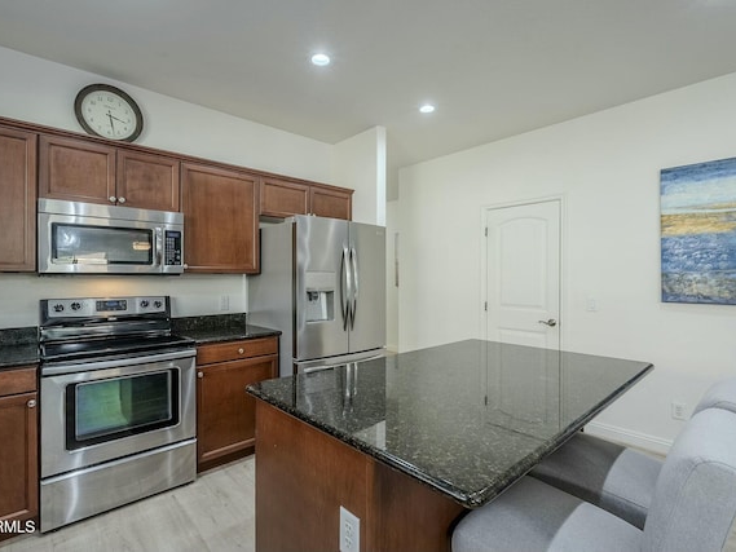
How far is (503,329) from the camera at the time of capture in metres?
3.83

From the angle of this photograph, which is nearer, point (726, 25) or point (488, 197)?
point (726, 25)

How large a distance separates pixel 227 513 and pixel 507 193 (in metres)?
3.49

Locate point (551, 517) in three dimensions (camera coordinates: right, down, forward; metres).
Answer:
(0.51, 0.68, 1.09)

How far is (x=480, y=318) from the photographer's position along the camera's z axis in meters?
3.99

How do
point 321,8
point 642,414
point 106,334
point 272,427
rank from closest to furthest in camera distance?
1. point 272,427
2. point 321,8
3. point 106,334
4. point 642,414

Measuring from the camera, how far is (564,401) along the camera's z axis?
1.34 meters

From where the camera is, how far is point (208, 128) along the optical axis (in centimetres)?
316

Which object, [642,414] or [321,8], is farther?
[642,414]

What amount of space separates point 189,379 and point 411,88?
253 cm

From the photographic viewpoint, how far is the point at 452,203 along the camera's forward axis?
14.1 feet

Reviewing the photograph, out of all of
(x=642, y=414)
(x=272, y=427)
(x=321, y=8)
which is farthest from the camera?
(x=642, y=414)

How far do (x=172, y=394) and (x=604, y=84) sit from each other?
3.60m

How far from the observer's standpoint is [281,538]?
1.29 m

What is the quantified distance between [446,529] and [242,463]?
1.97m

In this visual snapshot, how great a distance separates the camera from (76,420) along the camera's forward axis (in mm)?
1986

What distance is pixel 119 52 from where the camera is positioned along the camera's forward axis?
7.68 feet

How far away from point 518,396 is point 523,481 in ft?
0.92

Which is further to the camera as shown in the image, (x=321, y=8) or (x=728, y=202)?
(x=728, y=202)

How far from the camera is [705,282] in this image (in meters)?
2.73

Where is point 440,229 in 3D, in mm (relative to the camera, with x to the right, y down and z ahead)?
(816, -528, 4381)

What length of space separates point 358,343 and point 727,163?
2.87 m

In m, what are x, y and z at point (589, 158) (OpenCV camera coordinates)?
(1.87, -1.00, 3.31)
